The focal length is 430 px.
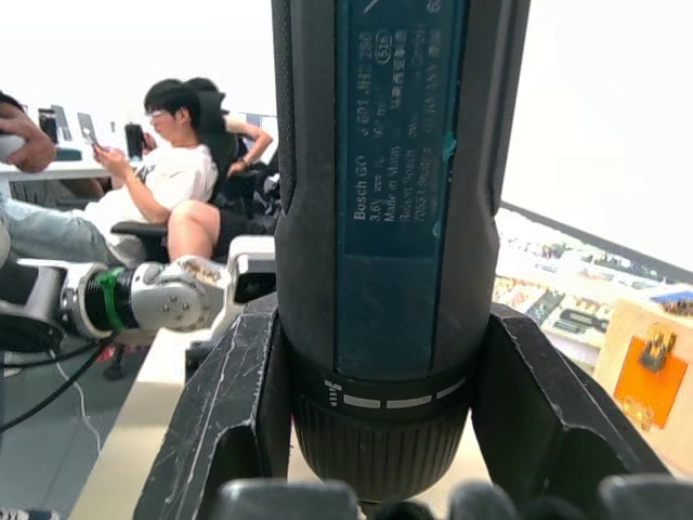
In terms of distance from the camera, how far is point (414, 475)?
82 mm

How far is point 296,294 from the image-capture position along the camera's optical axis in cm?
6.9

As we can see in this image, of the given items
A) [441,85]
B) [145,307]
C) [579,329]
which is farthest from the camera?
[579,329]

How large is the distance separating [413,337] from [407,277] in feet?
0.03

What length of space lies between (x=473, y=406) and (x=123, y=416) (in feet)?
1.32

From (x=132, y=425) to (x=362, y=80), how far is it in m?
0.42

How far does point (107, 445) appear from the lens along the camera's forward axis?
0.36m

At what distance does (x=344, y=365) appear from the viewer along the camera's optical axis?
6.9cm

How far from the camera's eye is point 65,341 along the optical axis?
351 millimetres

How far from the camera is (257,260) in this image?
0.27 m

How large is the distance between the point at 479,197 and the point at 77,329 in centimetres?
38.4

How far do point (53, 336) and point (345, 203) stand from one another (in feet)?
1.20

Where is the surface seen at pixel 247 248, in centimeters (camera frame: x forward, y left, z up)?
(28.2, 6.7, 0.5)

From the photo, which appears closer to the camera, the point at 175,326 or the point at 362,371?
the point at 362,371

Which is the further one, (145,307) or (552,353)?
(145,307)

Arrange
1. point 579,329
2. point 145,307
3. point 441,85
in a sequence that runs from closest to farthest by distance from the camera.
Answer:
point 441,85, point 145,307, point 579,329

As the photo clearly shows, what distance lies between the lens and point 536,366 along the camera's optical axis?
0.07m

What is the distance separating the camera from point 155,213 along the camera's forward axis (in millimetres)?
1515

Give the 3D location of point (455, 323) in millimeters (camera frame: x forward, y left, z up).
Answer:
(68, -17, -11)

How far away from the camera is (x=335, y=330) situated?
6.7 cm

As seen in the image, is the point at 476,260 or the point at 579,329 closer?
the point at 476,260

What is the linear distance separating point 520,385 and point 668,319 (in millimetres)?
399

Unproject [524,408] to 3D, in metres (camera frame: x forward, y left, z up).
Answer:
(0.065, -0.027, -0.024)
